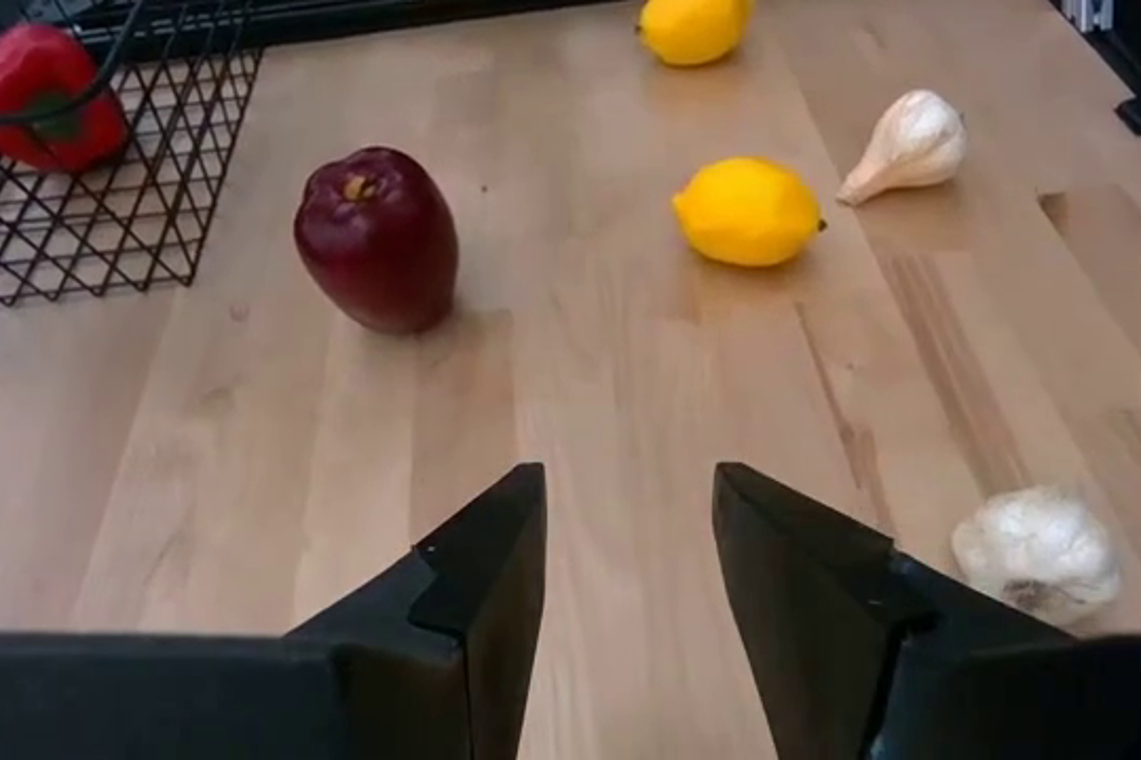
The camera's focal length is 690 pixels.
If a text caption were centered exactly between the garlic bulb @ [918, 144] and the red pepper @ [26, 72], on which side of the caption would the red pepper @ [26, 72] be: right or left?

left

To reach the red pepper @ [26, 72] starting at the garlic bulb, which would be the wrong way to move in the image, left or right?

right

After flipping this image so left swaps with right, is the red apple on the left or right?

right

Which way does the red apple travel if it's shoved inward, toward the photo's middle, right or left?

right

